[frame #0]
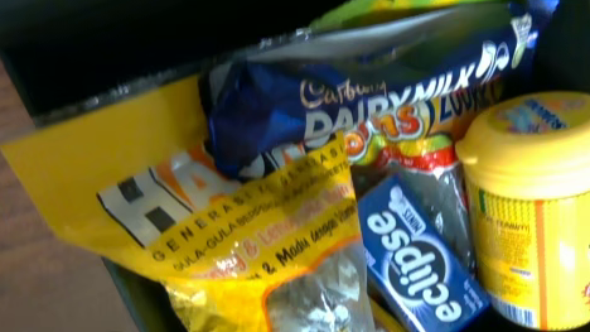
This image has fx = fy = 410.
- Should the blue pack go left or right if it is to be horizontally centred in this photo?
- left
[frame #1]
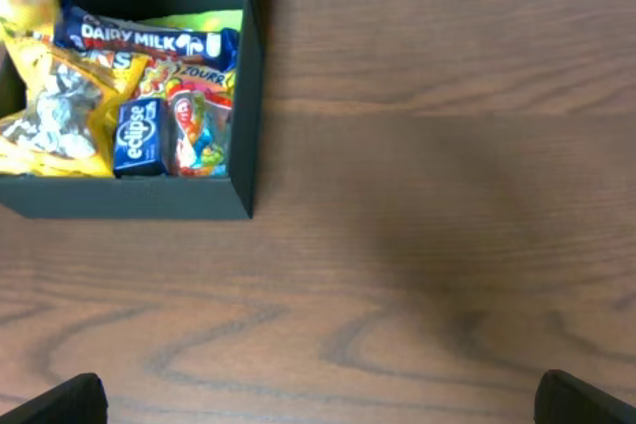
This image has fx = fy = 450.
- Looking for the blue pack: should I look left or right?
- left
